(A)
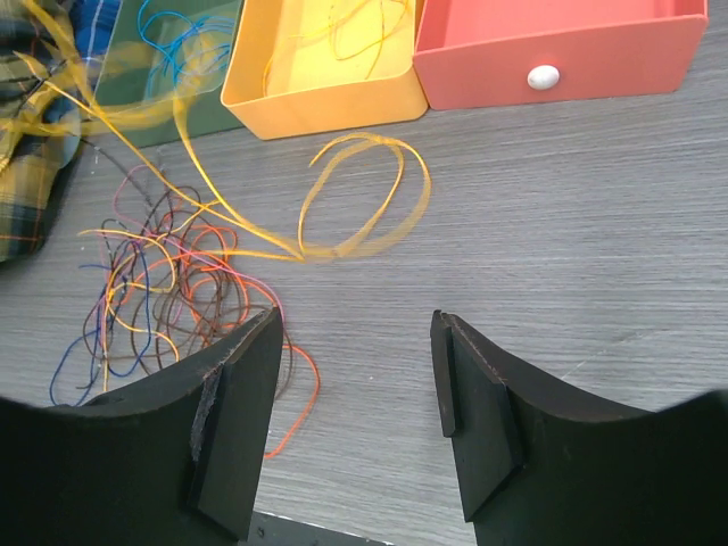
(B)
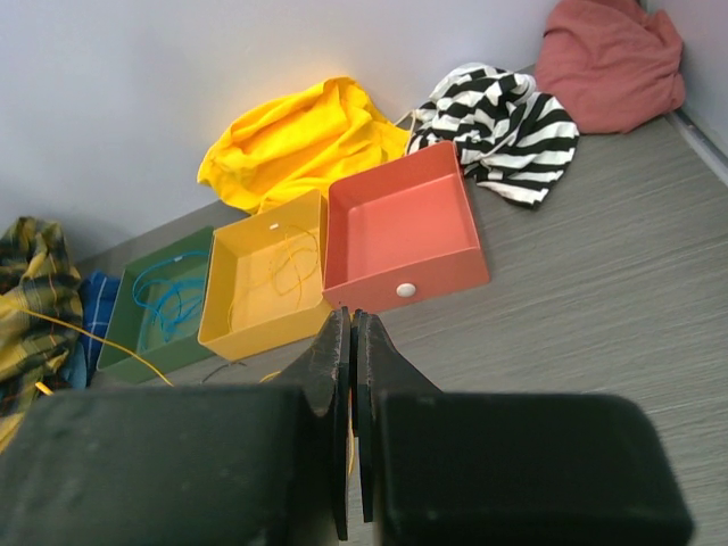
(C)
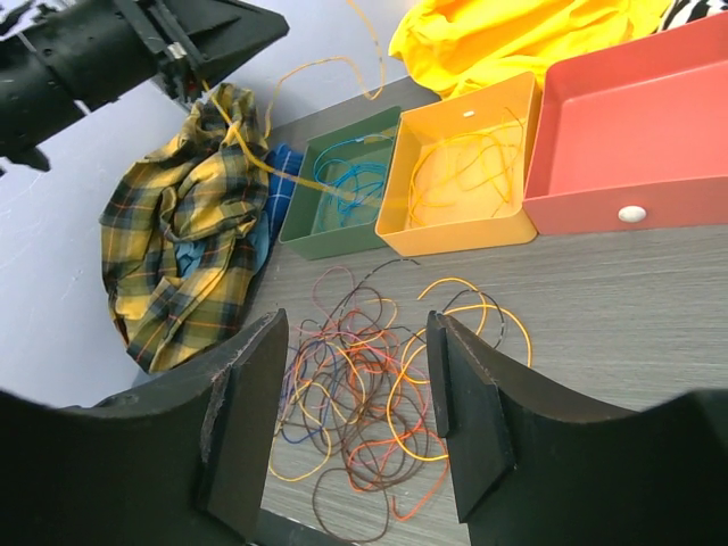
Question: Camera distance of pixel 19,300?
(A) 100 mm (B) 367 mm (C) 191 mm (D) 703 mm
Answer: D

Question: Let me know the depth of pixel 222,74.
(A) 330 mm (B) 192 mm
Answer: A

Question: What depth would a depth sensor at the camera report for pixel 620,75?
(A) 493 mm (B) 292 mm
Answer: A

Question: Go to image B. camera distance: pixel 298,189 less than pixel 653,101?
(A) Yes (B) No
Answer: B

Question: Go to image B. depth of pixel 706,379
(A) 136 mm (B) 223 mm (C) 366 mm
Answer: C

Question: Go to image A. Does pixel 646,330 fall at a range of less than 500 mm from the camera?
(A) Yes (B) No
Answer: A

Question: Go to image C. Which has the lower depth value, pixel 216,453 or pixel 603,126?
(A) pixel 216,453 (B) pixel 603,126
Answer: A

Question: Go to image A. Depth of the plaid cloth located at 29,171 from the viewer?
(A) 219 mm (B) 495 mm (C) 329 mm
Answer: B

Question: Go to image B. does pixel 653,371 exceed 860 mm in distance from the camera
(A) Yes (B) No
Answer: B

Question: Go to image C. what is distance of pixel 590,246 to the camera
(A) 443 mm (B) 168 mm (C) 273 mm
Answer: A

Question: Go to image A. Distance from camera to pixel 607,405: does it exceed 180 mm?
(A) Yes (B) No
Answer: B

